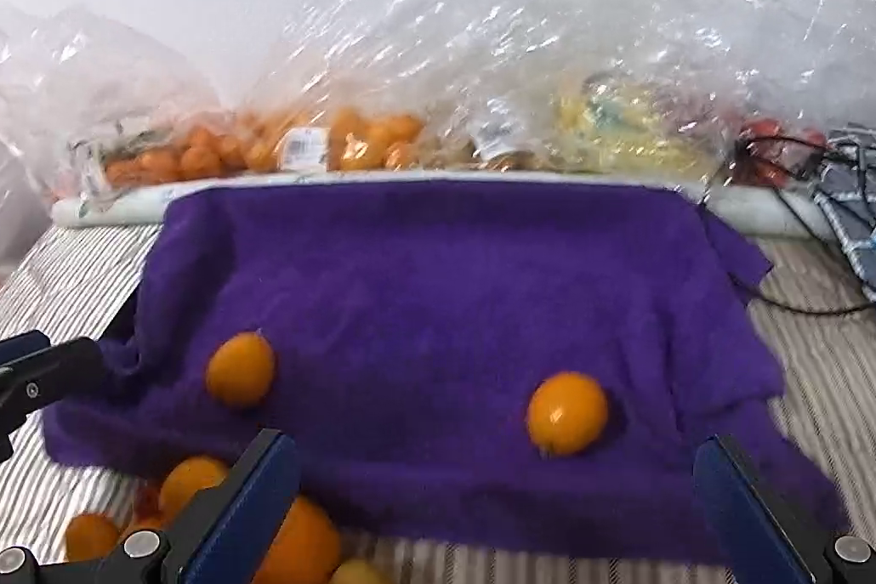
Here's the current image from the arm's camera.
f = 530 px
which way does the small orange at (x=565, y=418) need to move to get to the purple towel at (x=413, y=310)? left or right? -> left
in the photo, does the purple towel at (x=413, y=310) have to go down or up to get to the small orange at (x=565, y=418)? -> down
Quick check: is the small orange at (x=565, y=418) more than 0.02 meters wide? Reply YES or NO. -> YES
